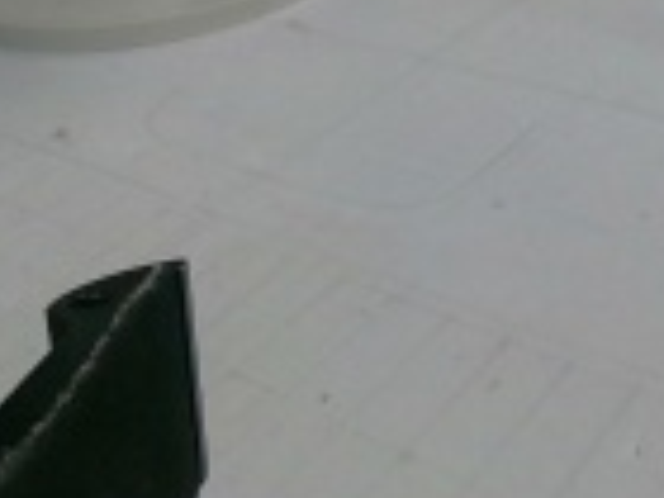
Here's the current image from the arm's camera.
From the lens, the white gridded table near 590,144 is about 35.6 cm away.
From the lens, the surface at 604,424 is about 24.9 cm away.
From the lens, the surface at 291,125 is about 39.6 cm away.
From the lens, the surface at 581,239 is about 31.1 cm away.
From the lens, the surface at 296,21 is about 47.5 cm away.
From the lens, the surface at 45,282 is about 33.6 cm away.
